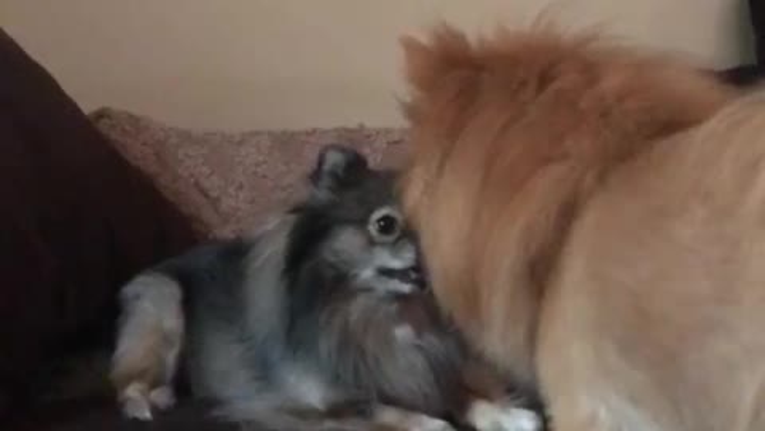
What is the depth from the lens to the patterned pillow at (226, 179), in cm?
163.1
